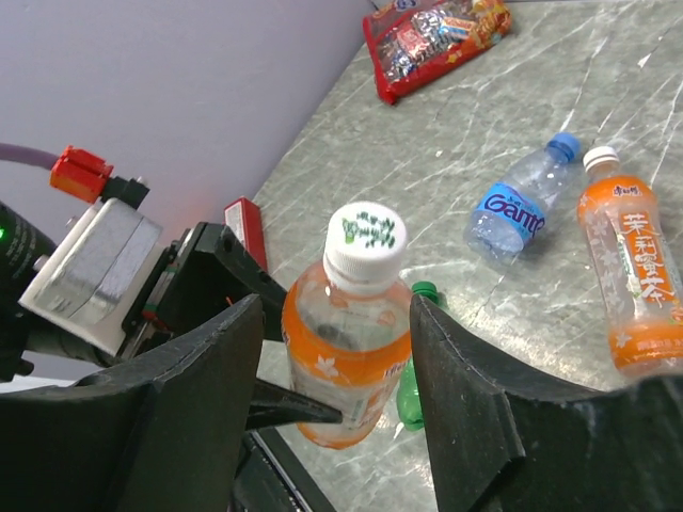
the blue cap at (562, 141) separation from fingertips (centimeters)	40.9
gripper advance needed to reach the green bottle at (409, 405) (centimeters)	6.1
fingertip-to-green bottle at (409, 405) lateral offset (centimeters)	right 6.1
